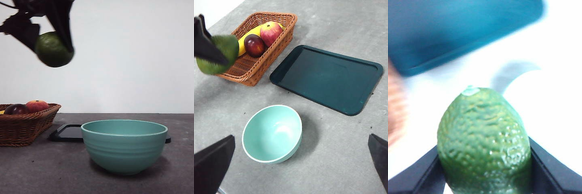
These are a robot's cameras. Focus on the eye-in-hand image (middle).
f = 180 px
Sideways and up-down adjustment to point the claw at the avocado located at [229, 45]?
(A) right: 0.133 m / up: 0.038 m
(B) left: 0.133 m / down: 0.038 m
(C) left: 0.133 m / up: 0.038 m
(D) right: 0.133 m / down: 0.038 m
(C)
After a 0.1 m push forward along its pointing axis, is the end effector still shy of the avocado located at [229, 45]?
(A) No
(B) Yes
(B)
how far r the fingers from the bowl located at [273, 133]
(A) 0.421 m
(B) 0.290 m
(B)
